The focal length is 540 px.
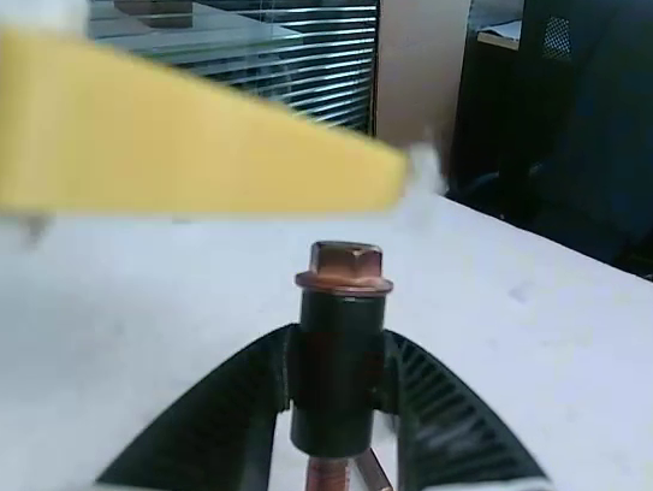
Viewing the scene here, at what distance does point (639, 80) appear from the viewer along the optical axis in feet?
1.289

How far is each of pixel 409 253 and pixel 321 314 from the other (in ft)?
0.952

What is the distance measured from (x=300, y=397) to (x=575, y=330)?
0.276 meters

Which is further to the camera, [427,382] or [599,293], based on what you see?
[599,293]

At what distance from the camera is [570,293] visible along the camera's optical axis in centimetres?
38.2

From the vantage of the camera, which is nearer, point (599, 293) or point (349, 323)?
point (349, 323)

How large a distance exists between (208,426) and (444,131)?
1.168 meters

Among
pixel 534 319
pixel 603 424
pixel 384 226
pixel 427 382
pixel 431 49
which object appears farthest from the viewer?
pixel 431 49

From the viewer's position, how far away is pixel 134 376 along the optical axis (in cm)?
28.0

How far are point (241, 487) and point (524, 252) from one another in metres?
0.381

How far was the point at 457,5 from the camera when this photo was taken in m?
1.046

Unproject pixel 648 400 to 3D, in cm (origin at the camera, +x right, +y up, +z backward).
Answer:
(17.9, -8.6, -30.1)

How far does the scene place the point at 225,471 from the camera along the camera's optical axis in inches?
3.36

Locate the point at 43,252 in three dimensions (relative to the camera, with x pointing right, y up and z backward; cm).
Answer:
(-18.2, -0.4, -35.9)

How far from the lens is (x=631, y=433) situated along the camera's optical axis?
0.279 meters

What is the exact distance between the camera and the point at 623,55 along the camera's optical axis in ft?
1.301

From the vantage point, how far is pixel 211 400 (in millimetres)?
102

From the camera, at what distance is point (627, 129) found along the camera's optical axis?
40.6cm

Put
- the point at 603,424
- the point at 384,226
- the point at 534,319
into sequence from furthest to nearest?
the point at 384,226
the point at 534,319
the point at 603,424

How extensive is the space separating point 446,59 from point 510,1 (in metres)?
0.216

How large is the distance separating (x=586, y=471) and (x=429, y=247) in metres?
0.196

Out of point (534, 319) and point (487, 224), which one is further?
point (487, 224)

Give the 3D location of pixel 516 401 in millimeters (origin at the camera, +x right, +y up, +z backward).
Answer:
(101, -83, -290)
